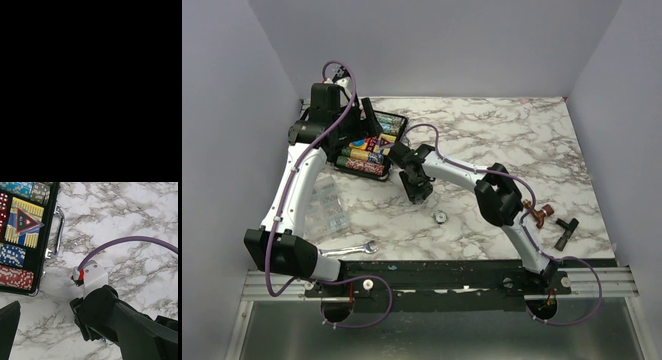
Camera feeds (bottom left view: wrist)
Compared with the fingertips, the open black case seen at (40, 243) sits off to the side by 6.6 cm to the left.
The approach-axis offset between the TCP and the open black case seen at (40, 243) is 22.8 cm.
